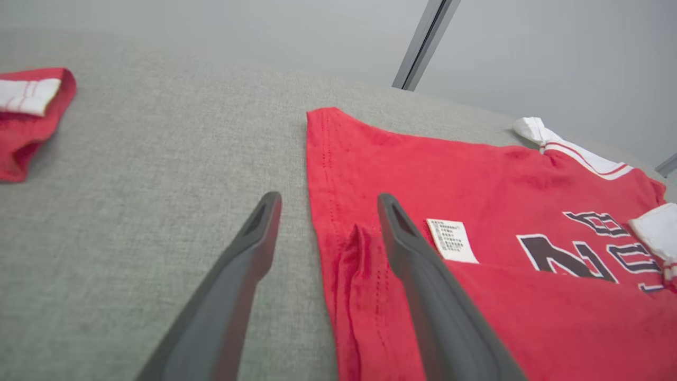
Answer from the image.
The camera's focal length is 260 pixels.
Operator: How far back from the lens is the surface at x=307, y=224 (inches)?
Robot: 5.9 in
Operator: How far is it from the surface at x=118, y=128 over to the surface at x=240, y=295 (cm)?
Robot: 16.7 cm
